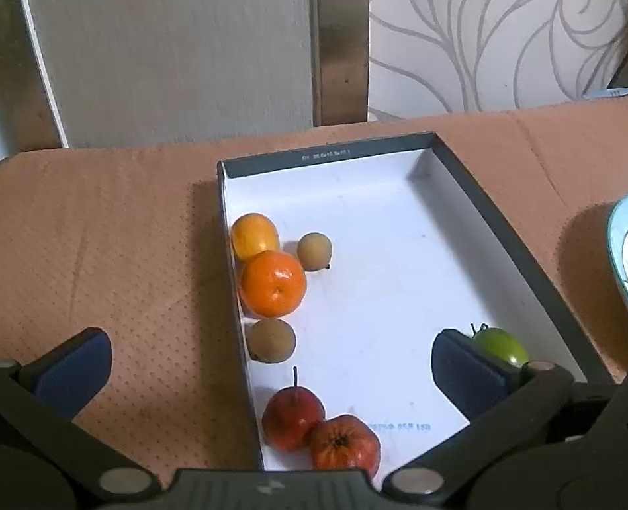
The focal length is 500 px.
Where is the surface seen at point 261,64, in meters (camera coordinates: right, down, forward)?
(-0.052, -0.191, 0.471)

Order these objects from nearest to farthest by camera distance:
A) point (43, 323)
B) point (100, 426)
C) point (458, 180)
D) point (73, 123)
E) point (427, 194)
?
point (100, 426) → point (43, 323) → point (458, 180) → point (427, 194) → point (73, 123)

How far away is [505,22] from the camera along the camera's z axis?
21.10 inches

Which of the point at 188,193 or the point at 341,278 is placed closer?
the point at 341,278

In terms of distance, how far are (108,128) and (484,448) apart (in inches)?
20.05

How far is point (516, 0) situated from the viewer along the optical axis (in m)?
0.52

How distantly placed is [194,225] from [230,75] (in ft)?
0.64

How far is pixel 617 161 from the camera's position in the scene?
43.1 centimetres

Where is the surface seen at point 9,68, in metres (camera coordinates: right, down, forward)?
(-0.304, -0.185, 0.403)

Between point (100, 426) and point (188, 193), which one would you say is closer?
point (100, 426)

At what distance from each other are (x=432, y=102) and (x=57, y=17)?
1.477 feet

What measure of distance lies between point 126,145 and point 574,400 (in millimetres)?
510

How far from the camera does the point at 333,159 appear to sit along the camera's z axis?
37.1 cm

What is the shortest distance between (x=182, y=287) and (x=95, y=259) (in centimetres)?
7.7

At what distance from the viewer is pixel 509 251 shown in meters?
0.29

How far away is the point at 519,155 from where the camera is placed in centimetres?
43.2

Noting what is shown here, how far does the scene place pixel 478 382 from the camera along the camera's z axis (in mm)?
114

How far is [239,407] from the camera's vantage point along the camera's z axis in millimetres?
254

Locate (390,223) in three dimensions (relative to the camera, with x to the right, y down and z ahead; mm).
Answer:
(56, -22, 359)

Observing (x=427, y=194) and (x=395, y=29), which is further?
(x=395, y=29)

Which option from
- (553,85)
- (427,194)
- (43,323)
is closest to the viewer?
(43,323)

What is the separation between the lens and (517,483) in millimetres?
60

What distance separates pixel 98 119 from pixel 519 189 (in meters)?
0.42
